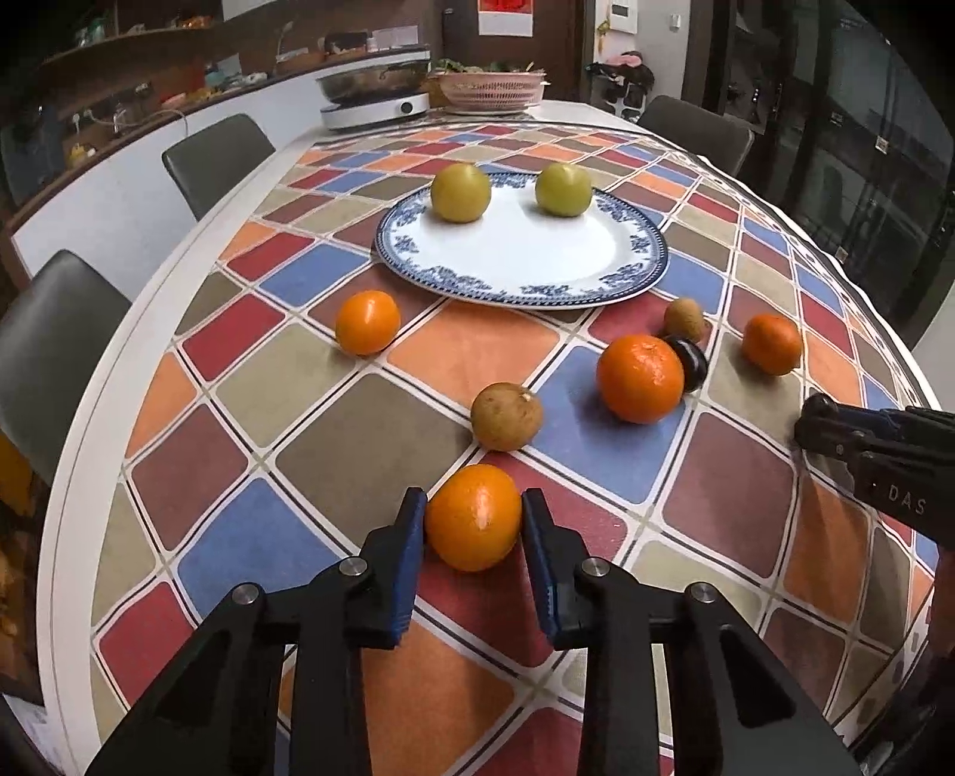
Camera distance of the smaller orange located at x=369, y=319?
About 170mm.
Could a parallel gripper set to 68mm close around the small brownish fruit located at x=505, y=410? Write 1 for yes and 0 for no.
1
Let me know the depth of the small brownish fruit located at x=505, y=410.
About 137mm.
What's the length of the vector from the blue-and-white plate located at x=518, y=257 to the small brownish fruit located at x=505, y=410?
About 141mm.
